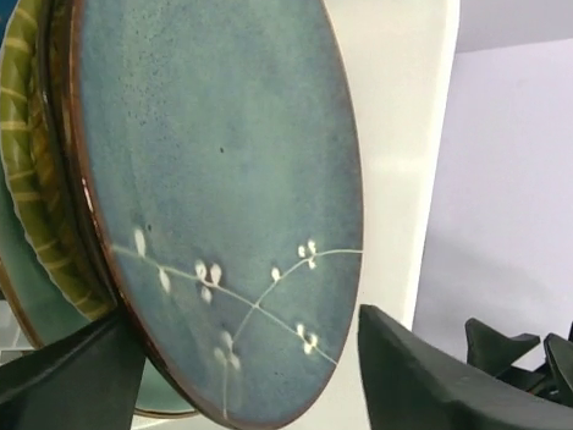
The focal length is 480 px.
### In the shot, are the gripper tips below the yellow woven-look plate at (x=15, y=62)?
Yes.

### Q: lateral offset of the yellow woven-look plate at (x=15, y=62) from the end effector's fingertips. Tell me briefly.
Should be 2.3 inches to the left.

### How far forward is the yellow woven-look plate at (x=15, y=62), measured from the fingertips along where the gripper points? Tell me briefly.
1.2 inches in the pointing direction.

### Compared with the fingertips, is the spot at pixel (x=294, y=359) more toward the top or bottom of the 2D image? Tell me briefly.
The spot at pixel (x=294, y=359) is closer to the bottom edge than the fingertips.

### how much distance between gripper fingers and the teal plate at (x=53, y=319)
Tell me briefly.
I'd put it at 2.6 inches.

